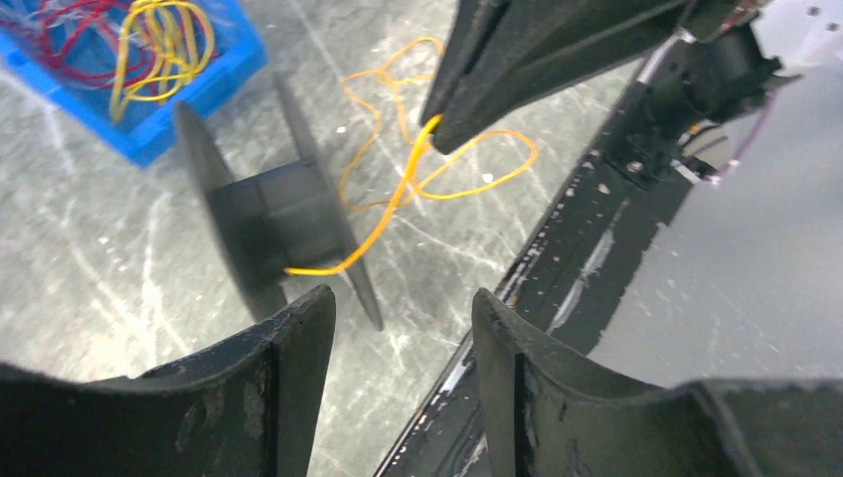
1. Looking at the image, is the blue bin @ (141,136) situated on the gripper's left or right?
left
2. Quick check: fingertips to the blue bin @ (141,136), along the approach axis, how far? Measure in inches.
8.0
